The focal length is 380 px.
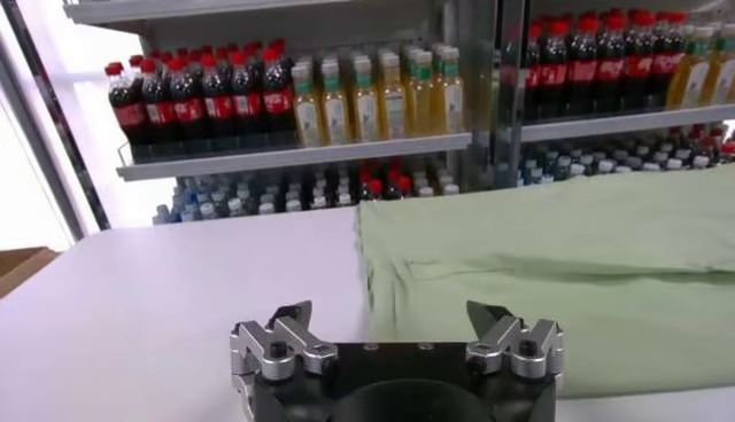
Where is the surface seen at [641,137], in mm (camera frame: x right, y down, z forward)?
(896, -261, 1228)

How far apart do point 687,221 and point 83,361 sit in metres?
0.532

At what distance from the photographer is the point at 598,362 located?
0.231 m

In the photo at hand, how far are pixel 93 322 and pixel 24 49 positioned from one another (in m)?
0.750

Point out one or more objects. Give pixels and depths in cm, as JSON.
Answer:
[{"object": "shirt", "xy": [551, 270], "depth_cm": 31.8}]

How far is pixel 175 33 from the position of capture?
1139mm

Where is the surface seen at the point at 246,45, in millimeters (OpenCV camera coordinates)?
(-337, -477, 1048)

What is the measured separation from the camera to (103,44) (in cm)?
136.4

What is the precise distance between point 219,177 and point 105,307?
0.920 meters

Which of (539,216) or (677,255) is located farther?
(539,216)

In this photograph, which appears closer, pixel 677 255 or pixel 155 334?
pixel 155 334

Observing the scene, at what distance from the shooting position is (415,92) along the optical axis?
92.6 cm

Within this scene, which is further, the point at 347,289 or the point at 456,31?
the point at 456,31

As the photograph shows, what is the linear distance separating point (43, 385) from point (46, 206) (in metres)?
1.906

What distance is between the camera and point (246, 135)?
3.114ft

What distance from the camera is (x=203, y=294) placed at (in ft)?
1.065

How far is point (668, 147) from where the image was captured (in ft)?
3.734

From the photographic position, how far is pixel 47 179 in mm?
1597
